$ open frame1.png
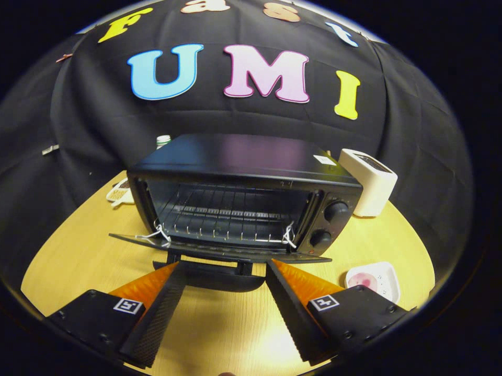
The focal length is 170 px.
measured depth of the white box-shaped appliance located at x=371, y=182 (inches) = 15
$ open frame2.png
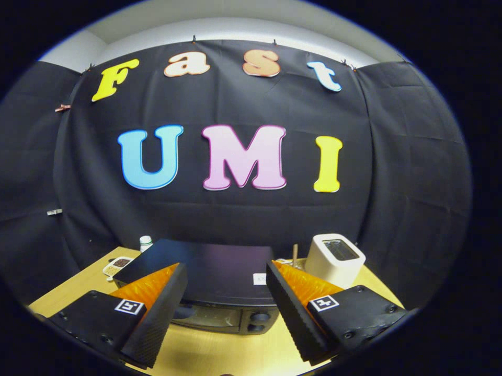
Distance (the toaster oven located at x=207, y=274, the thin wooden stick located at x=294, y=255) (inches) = 13
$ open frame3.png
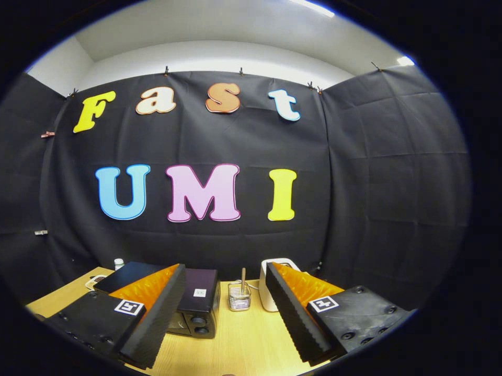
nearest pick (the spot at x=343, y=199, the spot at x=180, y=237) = spot at x=180, y=237
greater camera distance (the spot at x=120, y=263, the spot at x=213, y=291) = spot at x=120, y=263
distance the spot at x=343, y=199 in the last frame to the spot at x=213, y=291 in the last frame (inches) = 37
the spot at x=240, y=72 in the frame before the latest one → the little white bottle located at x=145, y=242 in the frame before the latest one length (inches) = 37
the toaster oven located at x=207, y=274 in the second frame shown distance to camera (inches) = 11
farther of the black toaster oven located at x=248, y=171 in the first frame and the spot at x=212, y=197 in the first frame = spot at x=212, y=197 in the first frame
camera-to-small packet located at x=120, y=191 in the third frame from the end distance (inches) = 16
